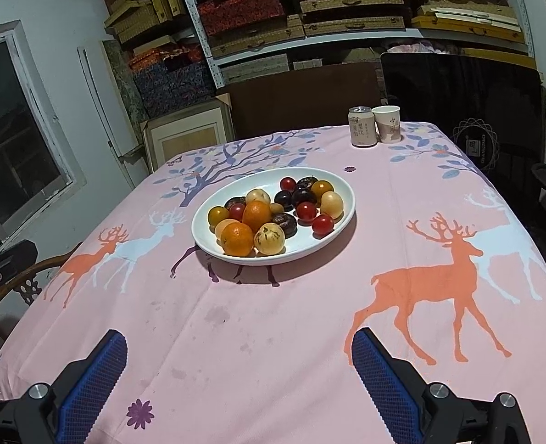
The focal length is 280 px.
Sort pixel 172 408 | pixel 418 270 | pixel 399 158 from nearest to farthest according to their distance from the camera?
1. pixel 172 408
2. pixel 418 270
3. pixel 399 158

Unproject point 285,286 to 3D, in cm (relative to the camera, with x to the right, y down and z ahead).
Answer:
(1.6, 7.8, 33.7)

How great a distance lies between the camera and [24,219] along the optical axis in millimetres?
1040

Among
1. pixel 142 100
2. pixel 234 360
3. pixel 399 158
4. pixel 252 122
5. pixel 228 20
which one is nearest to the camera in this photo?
pixel 234 360

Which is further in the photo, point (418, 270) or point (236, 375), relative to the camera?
point (418, 270)

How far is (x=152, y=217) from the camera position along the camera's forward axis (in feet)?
1.87

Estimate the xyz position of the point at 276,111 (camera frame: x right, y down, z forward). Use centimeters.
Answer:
(3.3, -61.7, 150.1)

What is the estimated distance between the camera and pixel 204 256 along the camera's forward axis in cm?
41.9

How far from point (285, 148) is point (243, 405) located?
2.094 ft

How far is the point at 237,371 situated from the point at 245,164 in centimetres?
54.8

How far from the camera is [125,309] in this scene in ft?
1.15

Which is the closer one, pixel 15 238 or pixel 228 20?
pixel 15 238

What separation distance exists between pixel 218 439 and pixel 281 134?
798mm

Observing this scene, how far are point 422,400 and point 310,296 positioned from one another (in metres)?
0.26

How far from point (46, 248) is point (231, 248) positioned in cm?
133.7

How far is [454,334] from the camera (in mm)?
223

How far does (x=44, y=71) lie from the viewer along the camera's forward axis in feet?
3.34

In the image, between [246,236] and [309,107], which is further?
[309,107]

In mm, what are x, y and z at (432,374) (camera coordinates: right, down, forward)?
(149, 129, 197)

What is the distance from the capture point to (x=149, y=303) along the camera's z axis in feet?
1.17

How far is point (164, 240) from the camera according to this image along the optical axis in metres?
0.49

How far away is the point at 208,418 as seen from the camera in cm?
20.6

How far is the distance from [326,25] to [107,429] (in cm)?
165.3
